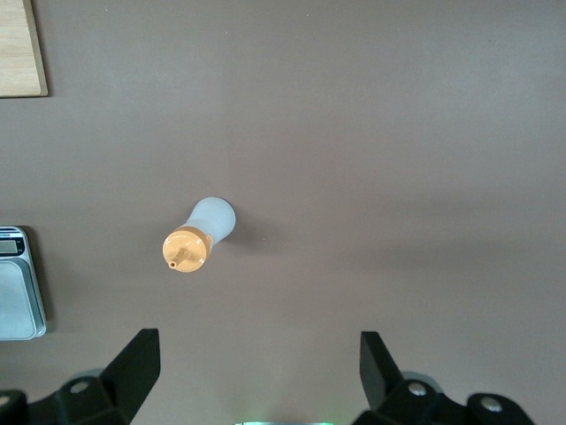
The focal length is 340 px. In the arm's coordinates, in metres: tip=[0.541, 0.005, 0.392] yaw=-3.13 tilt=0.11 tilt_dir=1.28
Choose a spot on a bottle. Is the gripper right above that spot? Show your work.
Bottle: pixel (199, 234)
Going straight down, the gripper lands at: (283, 197)
Error right in the image ≈ -0.096 m
Error up in the image ≈ -0.018 m
Image right, in the arm's axes = (cos(yaw), sin(yaw)) = (cos(-3.13), sin(-3.13)) = (-1.000, -0.012)
Image up, in the arm's axes = (-sin(yaw), cos(yaw)) = (0.012, -1.000)
Move = error right × image right + error up × image up = -0.096 × (-1.000, -0.012) + (-0.018) × (0.012, -1.000) = (0.096, 0.019) m
New position = tip + move = (0.541, 0.005) + (0.096, 0.019) = (0.637, 0.024) m
Distance to move = √(0.096² + 0.019²) = 0.098 m
Lined up (within 0.02 m)? 0.098 ≥ 0.02, so no
